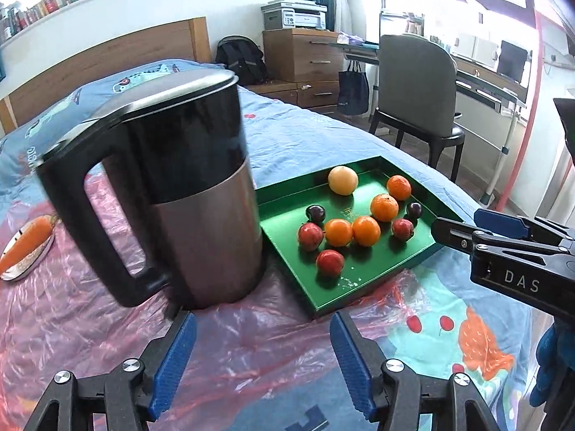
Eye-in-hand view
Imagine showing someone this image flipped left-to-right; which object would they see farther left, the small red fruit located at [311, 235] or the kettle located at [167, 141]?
the small red fruit
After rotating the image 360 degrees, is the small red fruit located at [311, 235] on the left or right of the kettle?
right
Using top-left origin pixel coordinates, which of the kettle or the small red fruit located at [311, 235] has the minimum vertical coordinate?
the kettle
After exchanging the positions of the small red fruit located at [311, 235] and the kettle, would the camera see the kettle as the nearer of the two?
no
